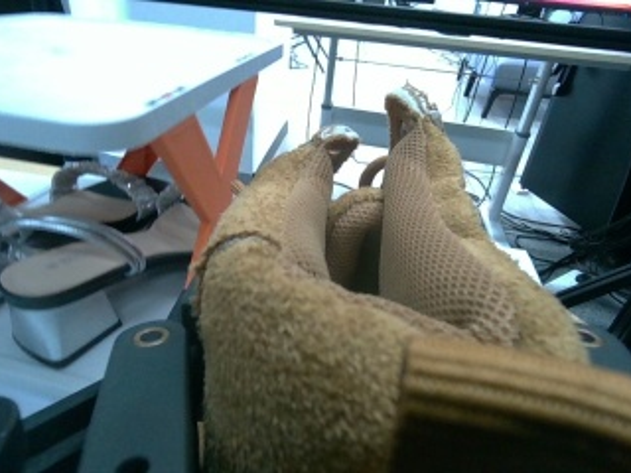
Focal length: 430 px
In three-dimensional space, how far apart are the spot at pixel [547, 211] and the spot at pixel [590, 129]? I get 45.5 centimetres.
What's the range from the camera to the spot at pixel [176, 30]? Maybe 36.1 centimetres.
Could you check which is nearer to the camera, the spot at pixel [547, 211] or the spot at pixel [590, 129]? The spot at pixel [590, 129] is closer to the camera.
How far do you reckon the spot at pixel [22, 40] is from the spot at pixel [139, 391]? Around 31.8 centimetres.
How far does the spot at pixel [139, 391] lie from the point of view of this shot? The depth is 6.7 centimetres.
Estimate, in the real 3D scene, the distance from the spot at pixel [18, 395] to the spot at pixel [176, 30]. That's roughly 29.9 centimetres.
Which is the more distant of the spot at pixel [22, 40] and the spot at pixel [58, 198]? The spot at pixel [58, 198], by depth.
